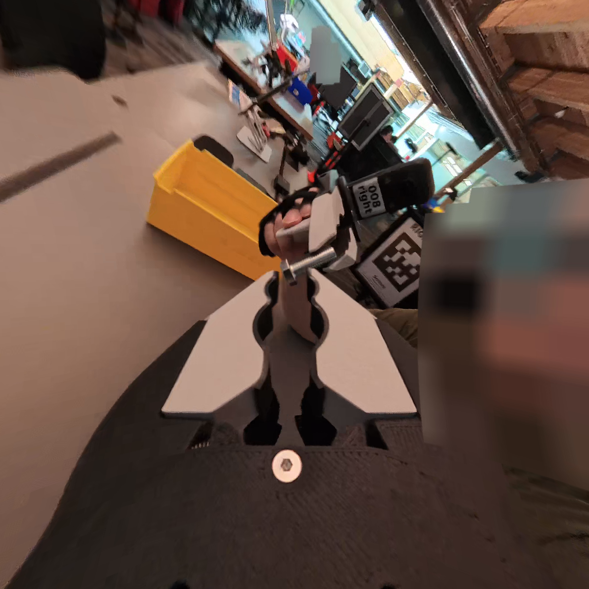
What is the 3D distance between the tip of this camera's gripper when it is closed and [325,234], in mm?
41

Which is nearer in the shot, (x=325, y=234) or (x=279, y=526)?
(x=279, y=526)

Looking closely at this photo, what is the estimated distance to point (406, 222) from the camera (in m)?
0.83

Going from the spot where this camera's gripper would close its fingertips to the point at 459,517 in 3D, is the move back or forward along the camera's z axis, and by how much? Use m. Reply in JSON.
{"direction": "back", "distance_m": 0.109}

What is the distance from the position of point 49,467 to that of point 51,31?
101.9 cm

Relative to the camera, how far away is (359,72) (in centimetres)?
498.0

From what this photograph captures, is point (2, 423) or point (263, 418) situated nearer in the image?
point (2, 423)

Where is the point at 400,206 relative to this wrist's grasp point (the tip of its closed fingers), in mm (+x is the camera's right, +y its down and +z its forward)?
(116, -81, 116)

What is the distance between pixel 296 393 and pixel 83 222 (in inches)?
18.02

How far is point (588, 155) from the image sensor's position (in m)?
4.18

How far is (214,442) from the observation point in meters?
0.06

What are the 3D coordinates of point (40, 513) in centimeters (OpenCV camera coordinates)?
(-22.2, 19.1, 21.6)

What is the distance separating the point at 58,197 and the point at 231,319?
1.574 ft

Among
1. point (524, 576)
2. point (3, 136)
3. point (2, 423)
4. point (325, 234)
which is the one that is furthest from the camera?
point (3, 136)

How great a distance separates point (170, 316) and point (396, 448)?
405mm

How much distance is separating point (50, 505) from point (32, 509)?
0.47 inches

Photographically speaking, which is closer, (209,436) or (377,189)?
(209,436)

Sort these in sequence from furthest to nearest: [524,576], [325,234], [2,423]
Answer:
1. [2,423]
2. [325,234]
3. [524,576]

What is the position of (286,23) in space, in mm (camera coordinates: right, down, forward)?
(-130, -4345, 3961)

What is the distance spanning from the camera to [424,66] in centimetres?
479.9

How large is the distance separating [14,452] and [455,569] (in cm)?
35.1

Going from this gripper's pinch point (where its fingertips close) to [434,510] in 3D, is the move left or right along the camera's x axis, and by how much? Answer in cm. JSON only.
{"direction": "right", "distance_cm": 2.5}

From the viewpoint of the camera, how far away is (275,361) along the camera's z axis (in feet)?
1.56

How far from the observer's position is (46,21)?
24.40 inches

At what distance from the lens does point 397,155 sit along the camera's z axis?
1.99 meters

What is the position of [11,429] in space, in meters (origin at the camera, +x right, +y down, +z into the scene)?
(-0.265, 0.127, 0.231)

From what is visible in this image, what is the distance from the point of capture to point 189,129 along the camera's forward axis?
0.85 meters
